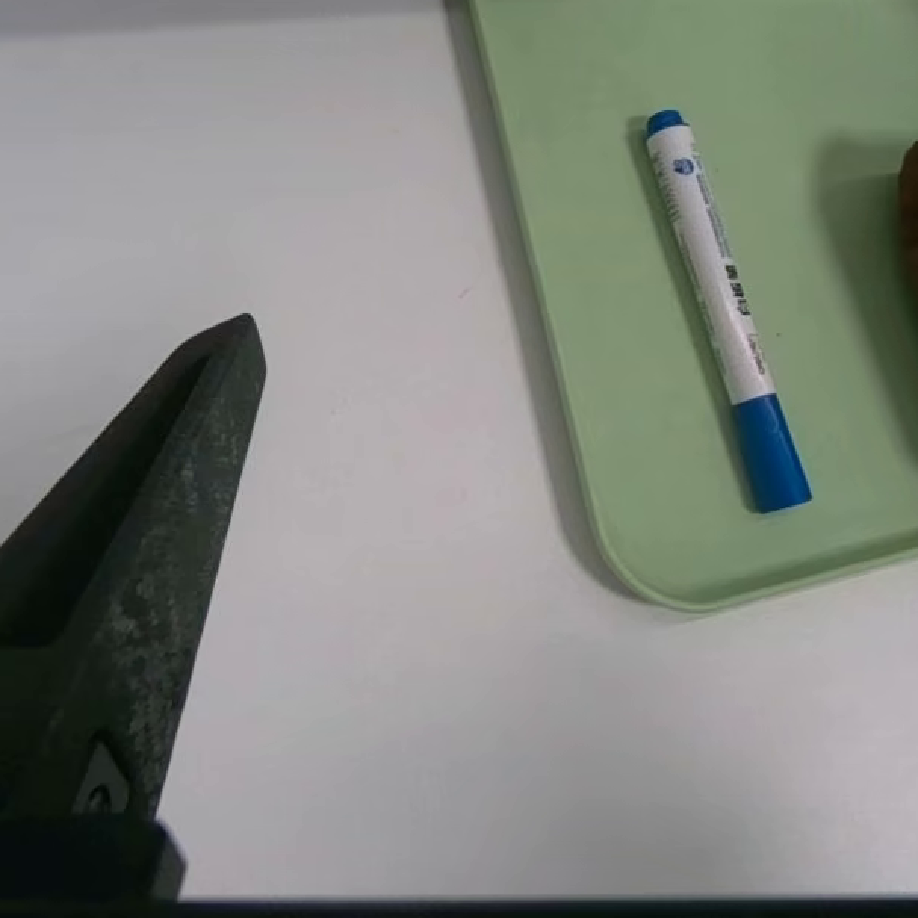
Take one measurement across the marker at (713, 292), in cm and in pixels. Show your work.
Actual size ≈ 14.3 cm
Opposite edges: (654, 115), (786, 509)
Size in pixels = sqrt((786 - 654)^2 + (509 - 115)^2) = 416 px
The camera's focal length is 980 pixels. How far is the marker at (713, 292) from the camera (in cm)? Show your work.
Distance from the camera = focal length * actual size / size in pixels = 980 * 14.3 / 416 = 33.7 cm
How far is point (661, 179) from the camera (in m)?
0.34
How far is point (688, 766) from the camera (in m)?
0.31
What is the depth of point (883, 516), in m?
0.34
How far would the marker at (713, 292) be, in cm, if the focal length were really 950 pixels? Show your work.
Distance from the camera = focal length * actual size / size in pixels = 950 * 14.3 / 416 = 32.7 cm
